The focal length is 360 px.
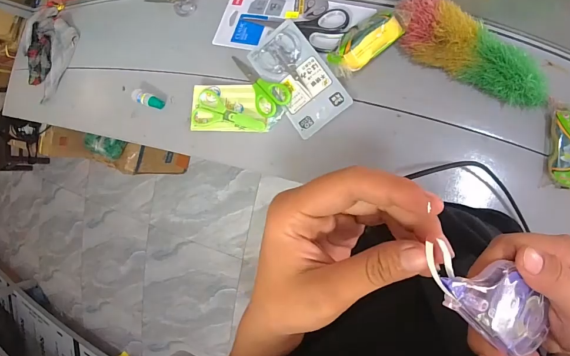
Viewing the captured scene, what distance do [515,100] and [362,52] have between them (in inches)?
8.30

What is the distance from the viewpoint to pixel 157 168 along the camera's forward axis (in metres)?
1.345

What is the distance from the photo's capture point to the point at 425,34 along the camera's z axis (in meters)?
0.415

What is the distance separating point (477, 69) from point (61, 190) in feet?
7.675

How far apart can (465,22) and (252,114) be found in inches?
13.09

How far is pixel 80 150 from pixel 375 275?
4.534 feet

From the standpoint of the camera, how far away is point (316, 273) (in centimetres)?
15.6

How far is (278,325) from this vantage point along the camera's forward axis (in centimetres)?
17.1

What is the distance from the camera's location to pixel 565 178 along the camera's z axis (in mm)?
377

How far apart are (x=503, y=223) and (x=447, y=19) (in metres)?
0.278

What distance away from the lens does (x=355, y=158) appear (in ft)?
1.674

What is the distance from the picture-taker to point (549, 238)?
0.144 metres

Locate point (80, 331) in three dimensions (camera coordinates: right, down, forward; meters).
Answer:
(-1.312, 0.849, 1.820)

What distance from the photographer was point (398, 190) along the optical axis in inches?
5.27

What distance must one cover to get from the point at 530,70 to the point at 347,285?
42.3 centimetres

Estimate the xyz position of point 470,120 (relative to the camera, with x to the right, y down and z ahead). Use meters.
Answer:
(0.250, -0.086, 0.448)

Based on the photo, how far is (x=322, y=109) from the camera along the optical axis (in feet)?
1.676

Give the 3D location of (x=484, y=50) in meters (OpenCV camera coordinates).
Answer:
(0.248, -0.178, 0.402)
